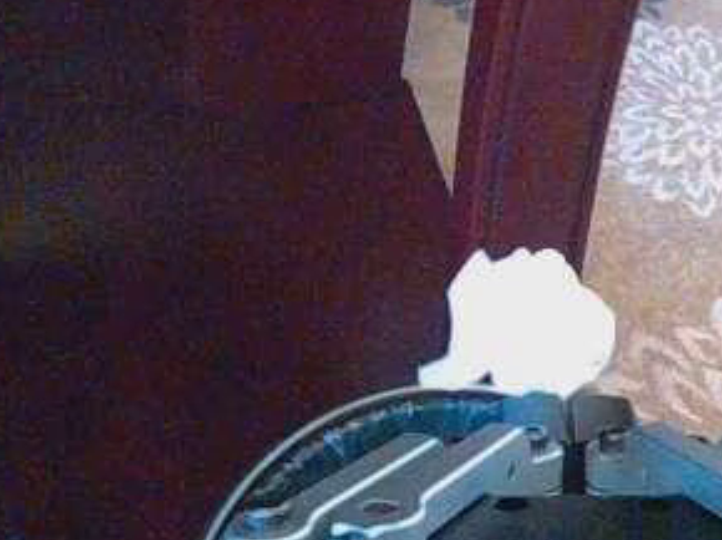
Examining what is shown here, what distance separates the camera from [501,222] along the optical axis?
0.485 meters

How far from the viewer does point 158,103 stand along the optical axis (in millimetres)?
825

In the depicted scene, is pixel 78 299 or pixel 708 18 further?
pixel 708 18

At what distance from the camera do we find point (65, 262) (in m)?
0.719

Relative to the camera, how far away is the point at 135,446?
0.637 meters

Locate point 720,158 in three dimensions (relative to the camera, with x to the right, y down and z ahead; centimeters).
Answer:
(37.1, -11.5, 96.0)

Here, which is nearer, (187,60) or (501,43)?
(501,43)

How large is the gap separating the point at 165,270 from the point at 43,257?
82mm

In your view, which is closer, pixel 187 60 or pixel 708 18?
pixel 187 60

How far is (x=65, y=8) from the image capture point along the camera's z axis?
0.750 m

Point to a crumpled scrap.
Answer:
(526, 322)

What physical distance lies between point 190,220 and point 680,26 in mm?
682

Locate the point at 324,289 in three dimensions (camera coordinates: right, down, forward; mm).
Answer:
(-24, 13, 722)

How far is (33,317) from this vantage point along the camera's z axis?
0.690 meters

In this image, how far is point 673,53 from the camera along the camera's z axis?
1.082 metres

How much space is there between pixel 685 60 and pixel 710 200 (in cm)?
23.9

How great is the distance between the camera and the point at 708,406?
753mm

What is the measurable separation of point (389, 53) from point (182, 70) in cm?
17.4
